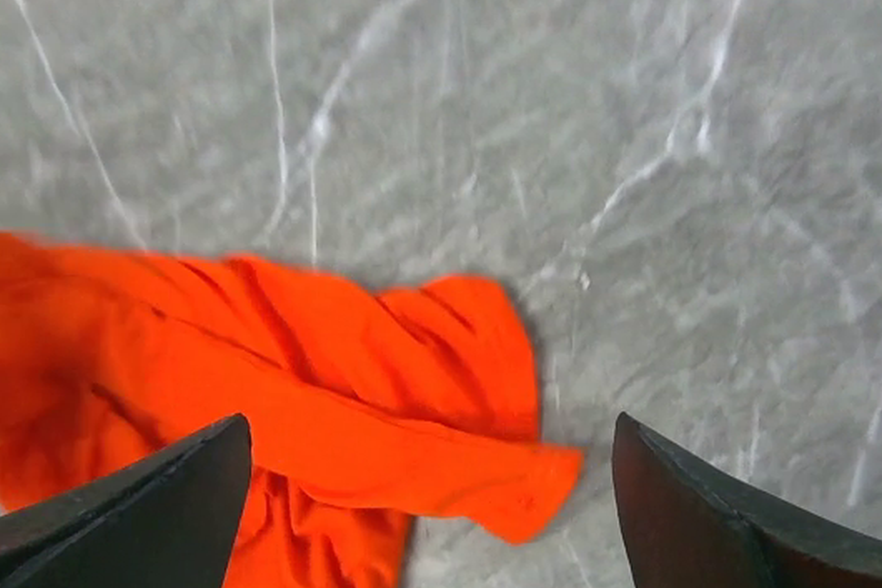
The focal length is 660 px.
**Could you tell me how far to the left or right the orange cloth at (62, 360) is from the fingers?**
22.5 cm to the left

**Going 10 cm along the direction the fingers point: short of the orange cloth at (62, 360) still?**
Yes

